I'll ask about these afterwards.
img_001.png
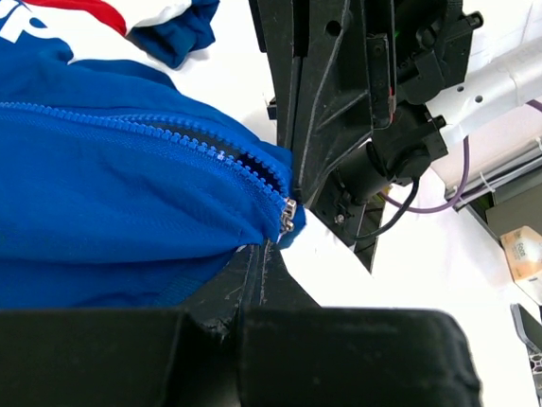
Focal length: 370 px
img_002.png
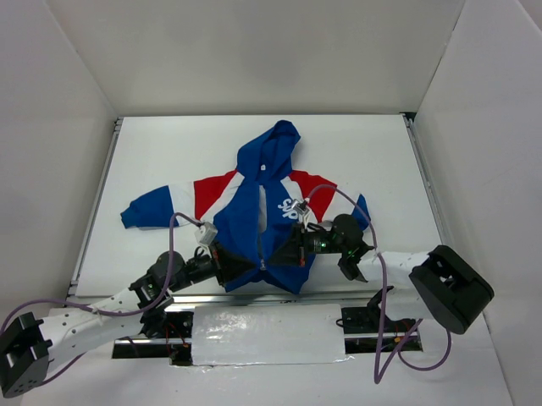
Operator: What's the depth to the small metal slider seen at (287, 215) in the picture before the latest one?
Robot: 15.3 cm.
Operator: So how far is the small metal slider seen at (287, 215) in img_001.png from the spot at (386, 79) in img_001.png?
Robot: 10.4 cm.
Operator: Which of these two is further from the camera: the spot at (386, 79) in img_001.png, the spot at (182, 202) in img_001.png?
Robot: The spot at (386, 79) in img_001.png.
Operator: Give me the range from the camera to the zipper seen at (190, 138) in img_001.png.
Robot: 14.6 cm.
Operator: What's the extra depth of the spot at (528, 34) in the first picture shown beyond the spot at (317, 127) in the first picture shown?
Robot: 12.9 cm.
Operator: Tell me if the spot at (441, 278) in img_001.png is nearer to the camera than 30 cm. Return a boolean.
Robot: False
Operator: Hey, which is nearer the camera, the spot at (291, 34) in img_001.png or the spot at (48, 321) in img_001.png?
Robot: The spot at (48, 321) in img_001.png.
